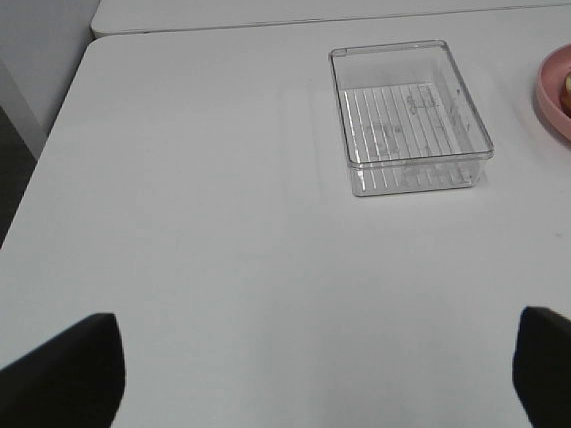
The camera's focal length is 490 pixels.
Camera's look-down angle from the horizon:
50 deg
